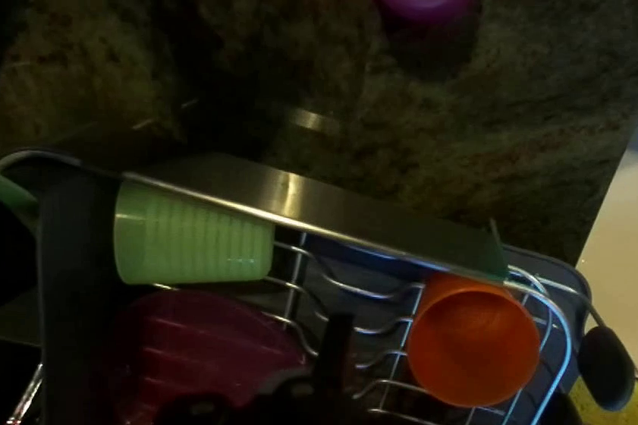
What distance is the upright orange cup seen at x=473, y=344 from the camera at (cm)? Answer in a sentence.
That's 36.2 centimetres.
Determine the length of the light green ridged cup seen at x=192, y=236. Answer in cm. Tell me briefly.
8.9 centimetres.
